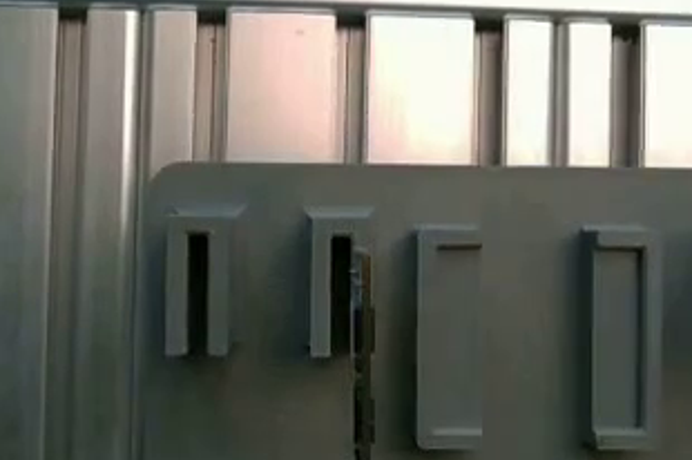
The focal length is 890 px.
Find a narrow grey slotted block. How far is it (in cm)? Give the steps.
Position in the image: (449, 251)
Opposite edges: (449, 226), (449, 449)
Span in the image = 449 - 226 = 223 px
Real span ~ 5.9 cm
Distance = focal length * real span / span in the image = 890 * 5.9 / 223 = 23.5 cm
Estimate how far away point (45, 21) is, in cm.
25.2
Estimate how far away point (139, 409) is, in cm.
24.8
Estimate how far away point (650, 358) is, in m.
0.23
